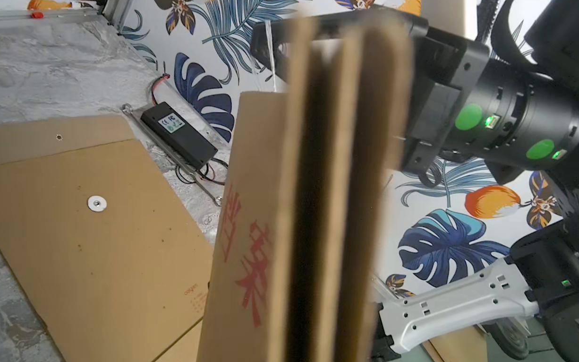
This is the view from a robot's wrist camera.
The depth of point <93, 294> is 38.5 cm.
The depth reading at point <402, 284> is 81.8 cm.
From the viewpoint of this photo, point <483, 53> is 15.7 cm away.
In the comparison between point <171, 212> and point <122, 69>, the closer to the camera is point <171, 212>.
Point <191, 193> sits 57.9 cm from the camera.
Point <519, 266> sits 44.8 cm from the camera.
